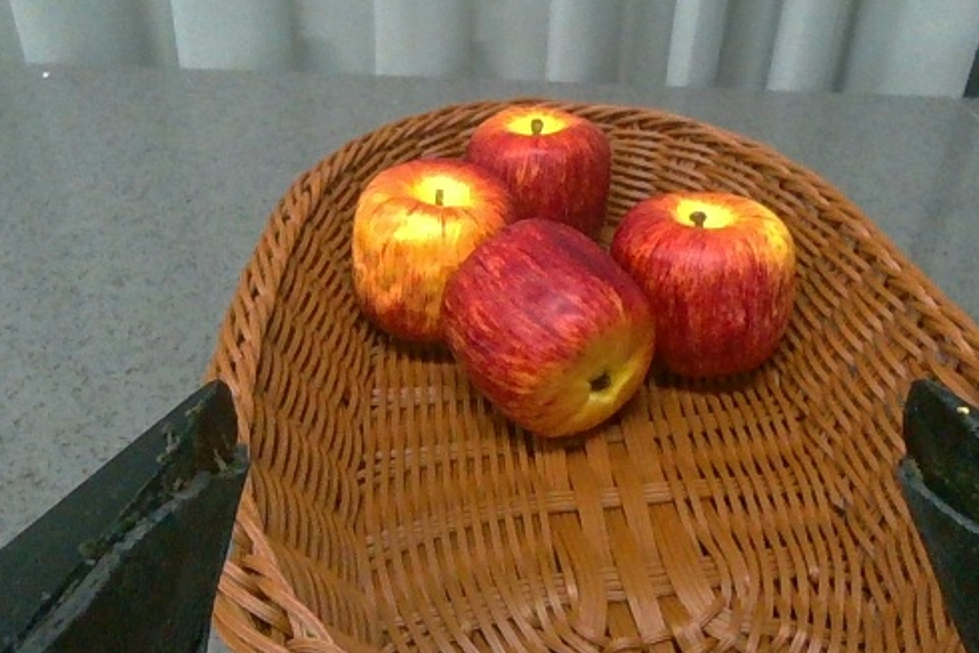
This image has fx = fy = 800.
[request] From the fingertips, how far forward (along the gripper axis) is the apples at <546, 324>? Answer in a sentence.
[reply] The forward distance from the fingertips along the gripper's axis to the apples at <546, 324> is 127 mm.
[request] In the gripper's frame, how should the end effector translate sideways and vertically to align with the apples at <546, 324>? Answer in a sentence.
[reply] In the gripper's own frame, pointing the fingers straight at the apples at <546, 324> calls for a shift of 10 mm to the right and 85 mm down.
